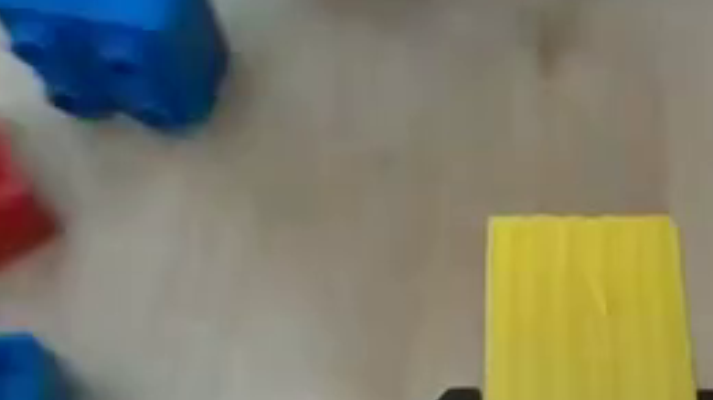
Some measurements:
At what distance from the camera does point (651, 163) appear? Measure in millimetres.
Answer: Seen from the camera, point (651, 163) lies at a depth of 178 millimetres.
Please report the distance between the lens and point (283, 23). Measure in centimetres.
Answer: The depth of point (283, 23) is 19.9 centimetres.
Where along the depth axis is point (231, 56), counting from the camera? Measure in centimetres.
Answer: Point (231, 56) sits 19.5 centimetres from the camera.
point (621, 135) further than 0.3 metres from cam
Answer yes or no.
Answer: no
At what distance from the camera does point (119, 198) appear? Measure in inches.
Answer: From where the picture was taken, point (119, 198) is about 7.2 inches away.
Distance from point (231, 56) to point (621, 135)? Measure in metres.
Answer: A straight line from point (621, 135) to point (231, 56) would be 0.083 metres long.
